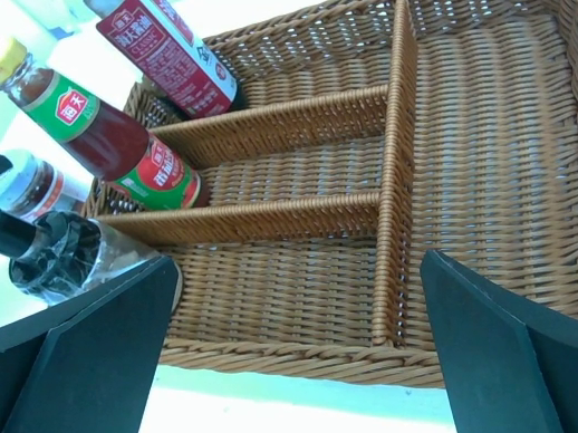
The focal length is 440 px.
the wicker tray at pixel column 537, row 189 lateral side vs the fingertips:
Right
remaining end effector advance to the wicker tray at pixel column 537, row 189:
103 millimeters
